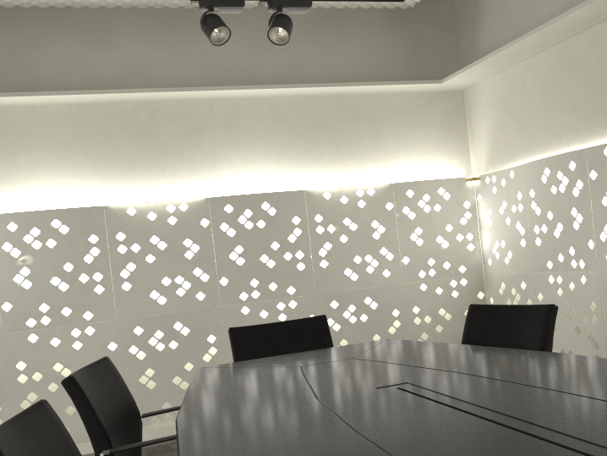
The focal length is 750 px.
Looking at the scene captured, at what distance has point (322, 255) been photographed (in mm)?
4827

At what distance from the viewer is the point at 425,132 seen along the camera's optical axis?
5083 millimetres

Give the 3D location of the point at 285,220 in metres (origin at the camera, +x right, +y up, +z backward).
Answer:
(-0.11, 0.05, -4.62)

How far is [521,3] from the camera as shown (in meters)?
4.44

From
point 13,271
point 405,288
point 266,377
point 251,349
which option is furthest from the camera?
point 405,288

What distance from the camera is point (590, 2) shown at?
3.43m

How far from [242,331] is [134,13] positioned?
7.97 ft

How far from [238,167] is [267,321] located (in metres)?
0.97

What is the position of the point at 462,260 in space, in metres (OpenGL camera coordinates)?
(1.06, -0.22, -4.96)

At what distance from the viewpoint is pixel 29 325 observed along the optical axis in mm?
4319

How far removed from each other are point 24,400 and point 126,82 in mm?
1926

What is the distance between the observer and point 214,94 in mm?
4561

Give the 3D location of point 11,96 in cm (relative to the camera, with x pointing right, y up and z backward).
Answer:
(-156, 70, -415)

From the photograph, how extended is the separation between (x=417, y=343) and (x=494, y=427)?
128 centimetres

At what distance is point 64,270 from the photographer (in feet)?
14.0

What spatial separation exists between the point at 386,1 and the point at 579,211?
1.58m

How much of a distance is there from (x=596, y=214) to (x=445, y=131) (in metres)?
1.53

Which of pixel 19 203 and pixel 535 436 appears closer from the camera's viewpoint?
pixel 535 436

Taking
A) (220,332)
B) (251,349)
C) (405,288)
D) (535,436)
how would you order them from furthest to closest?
(405,288) > (220,332) > (251,349) > (535,436)

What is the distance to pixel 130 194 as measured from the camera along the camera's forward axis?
14.8 ft

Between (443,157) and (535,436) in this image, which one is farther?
(443,157)

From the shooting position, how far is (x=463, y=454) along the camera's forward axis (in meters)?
1.23

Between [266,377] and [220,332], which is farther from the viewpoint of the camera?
[220,332]
